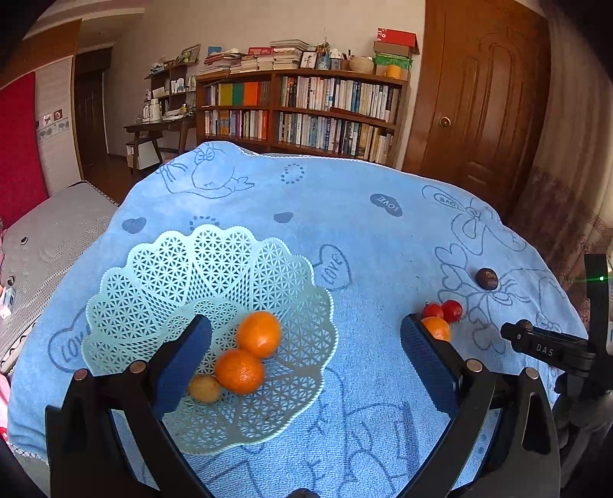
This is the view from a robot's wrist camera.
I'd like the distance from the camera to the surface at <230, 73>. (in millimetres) It's 1297 mm away.
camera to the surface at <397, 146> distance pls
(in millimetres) It's about 1129 mm away.
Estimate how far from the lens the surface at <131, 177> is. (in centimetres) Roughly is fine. Approximately 236 cm.
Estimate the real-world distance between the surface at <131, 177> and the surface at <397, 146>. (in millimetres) I'd say 3043 mm.
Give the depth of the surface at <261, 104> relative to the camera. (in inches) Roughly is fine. Depth: 56 in.
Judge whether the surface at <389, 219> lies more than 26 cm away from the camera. yes
